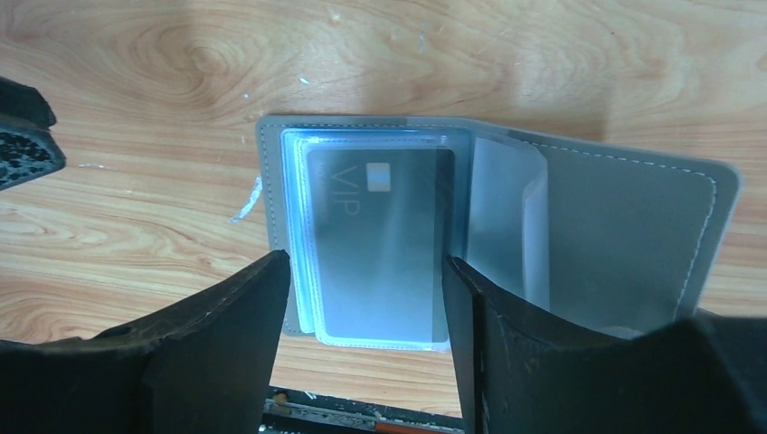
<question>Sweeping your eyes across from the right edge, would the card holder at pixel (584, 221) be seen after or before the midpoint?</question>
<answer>before</answer>
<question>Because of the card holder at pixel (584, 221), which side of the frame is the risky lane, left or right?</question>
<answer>right</answer>
